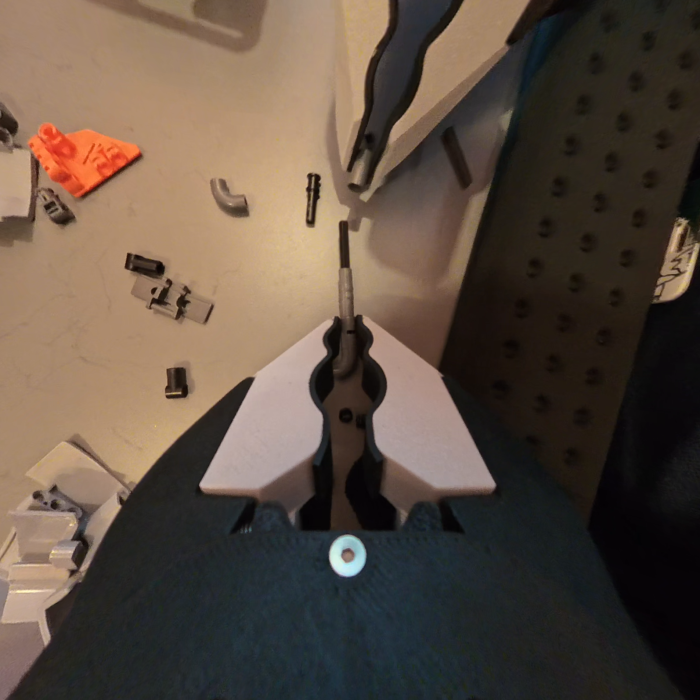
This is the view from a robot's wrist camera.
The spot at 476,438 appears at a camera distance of 74 millimetres.
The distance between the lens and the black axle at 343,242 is 157 millimetres.
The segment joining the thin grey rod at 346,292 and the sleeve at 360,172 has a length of 54 millimetres.
